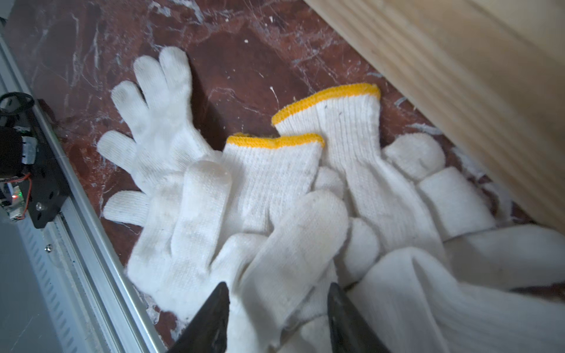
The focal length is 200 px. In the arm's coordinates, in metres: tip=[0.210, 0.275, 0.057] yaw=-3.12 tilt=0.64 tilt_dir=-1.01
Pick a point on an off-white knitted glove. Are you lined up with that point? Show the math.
Off-white knitted glove: pixel (426, 313)
Going straight down, the gripper lands at: (302, 259)
Gap right in the picture ≈ 0.060 m
Gap up in the picture ≈ 0.001 m
Picture right, in the arm's axes = (cos(yaw), sin(yaw)) = (cos(-3.12), sin(-3.12)) = (-1.000, -0.022)
Picture up, in the arm's axes = (-sin(yaw), cos(yaw)) = (0.022, -1.000)
Move = gap right · picture right + gap up · picture up = 0.060 · (-1.000, -0.022) + 0.001 · (0.022, -1.000) = (-0.060, -0.002) m
Target = tip + move = (0.210, 0.275) + (-0.060, -0.002) = (0.150, 0.273) m
Distance to move = √((-0.060)² + (-0.002)²) = 0.060 m
Lined up (within 0.02 m)? 0.060 ≥ 0.02, so no
